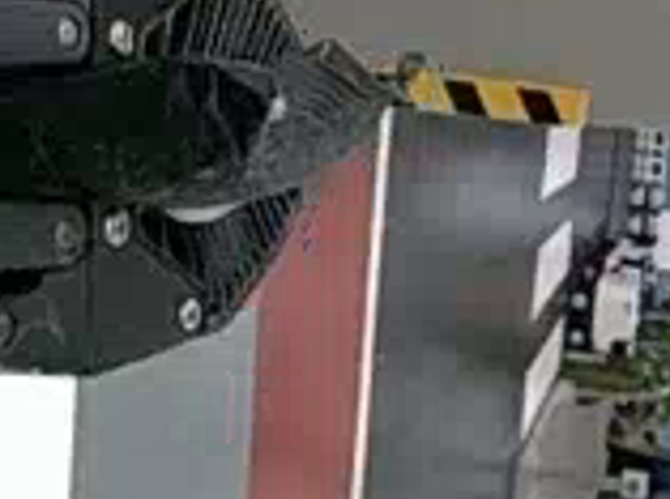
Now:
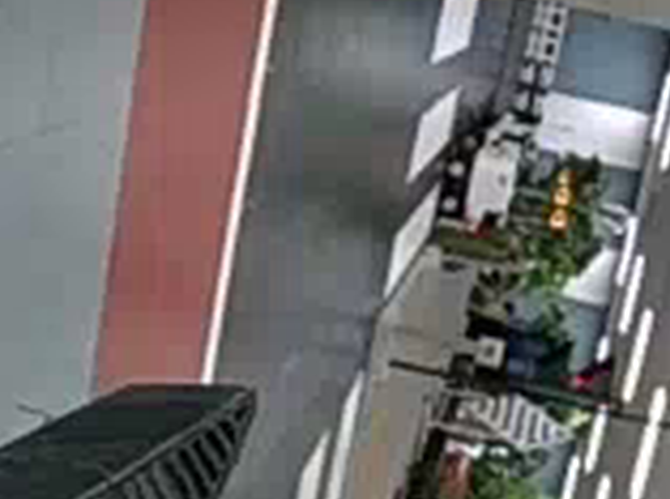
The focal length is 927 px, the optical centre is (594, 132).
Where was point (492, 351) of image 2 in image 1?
[637, 485]
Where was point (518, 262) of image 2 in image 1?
[653, 389]
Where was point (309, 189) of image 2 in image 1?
[435, 341]
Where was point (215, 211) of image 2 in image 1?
[346, 373]
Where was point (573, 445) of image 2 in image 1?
out of view
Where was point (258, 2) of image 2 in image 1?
[369, 166]
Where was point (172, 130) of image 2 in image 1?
[300, 298]
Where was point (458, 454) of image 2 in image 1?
out of view
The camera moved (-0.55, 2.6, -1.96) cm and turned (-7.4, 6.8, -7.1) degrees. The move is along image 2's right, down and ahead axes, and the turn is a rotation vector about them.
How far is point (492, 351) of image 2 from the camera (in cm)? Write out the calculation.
Match in image 1: (637, 485)
Lens distortion: small
With the camera's turn undone = (637, 485) rotated by (7.4, -6.8, 7.1) degrees = (492, 351)
Shift in x = 492 − 492 = 0 px, too small to triangulate
Depth by eye ≈ 1151.3 cm
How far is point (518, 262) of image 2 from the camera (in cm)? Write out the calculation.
Match in image 1: (653, 389)
Lens distortion: small
With the camera's turn undone = (653, 389) rotated by (7.4, -6.8, 7.1) degrees = (519, 263)
Shift in x = 519 − 518 = 1 px, too small to triangulate
Depth by eye ≈ 919.9 cm
